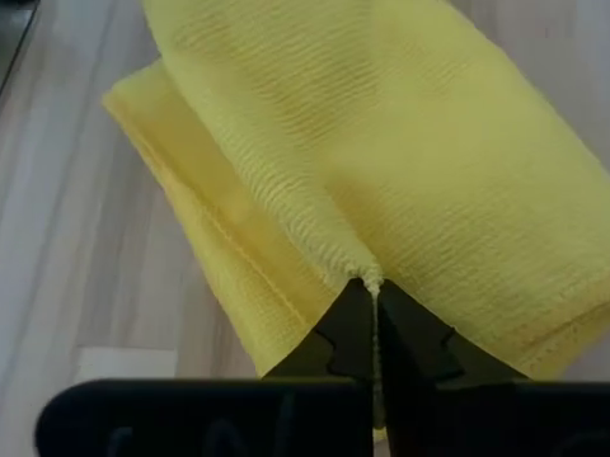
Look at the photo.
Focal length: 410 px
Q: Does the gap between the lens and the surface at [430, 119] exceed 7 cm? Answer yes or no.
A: Yes.
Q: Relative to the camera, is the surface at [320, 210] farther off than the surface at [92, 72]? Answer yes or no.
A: No.
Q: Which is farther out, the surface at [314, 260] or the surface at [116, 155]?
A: The surface at [116, 155].
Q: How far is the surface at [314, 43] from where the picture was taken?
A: 13.6 cm.
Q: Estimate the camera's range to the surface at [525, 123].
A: 11.3 cm.
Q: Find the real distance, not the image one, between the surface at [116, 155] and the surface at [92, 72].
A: 5.4 cm.
